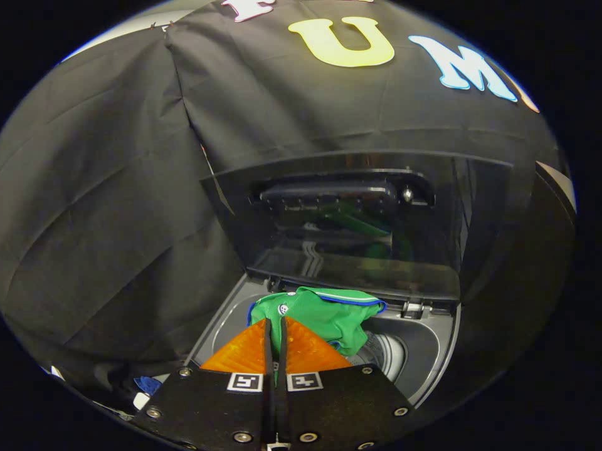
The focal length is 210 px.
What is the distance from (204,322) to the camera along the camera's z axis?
70.4 centimetres

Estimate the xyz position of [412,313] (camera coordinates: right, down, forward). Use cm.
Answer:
(16.5, 14.1, 23.8)

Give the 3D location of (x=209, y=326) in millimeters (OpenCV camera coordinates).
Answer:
(-154, 201, 289)

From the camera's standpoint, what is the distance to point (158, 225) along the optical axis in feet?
1.845

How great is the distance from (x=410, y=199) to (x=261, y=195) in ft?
0.552

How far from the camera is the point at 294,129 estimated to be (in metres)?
0.598

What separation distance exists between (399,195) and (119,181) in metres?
0.706

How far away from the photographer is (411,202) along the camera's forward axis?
0.188 m

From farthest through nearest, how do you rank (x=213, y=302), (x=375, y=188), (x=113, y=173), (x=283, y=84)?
(x=213, y=302), (x=283, y=84), (x=113, y=173), (x=375, y=188)

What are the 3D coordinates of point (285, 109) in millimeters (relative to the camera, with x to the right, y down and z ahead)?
(-39, -430, 565)

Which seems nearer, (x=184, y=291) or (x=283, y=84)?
(x=283, y=84)

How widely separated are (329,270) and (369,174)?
0.178 metres

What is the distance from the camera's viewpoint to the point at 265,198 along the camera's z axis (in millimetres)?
240

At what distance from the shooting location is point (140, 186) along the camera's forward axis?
494 millimetres

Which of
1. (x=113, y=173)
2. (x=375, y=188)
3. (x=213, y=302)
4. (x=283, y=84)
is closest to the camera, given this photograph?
(x=375, y=188)

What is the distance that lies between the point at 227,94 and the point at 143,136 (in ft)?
1.063

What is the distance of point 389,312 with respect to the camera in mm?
253

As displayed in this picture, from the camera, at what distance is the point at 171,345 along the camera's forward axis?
57.7cm

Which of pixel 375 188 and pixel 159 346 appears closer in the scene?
pixel 375 188

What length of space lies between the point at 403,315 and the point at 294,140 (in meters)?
0.616

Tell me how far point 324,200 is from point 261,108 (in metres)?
0.558

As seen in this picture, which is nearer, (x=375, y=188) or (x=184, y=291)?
(x=375, y=188)

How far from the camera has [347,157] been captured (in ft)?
0.591
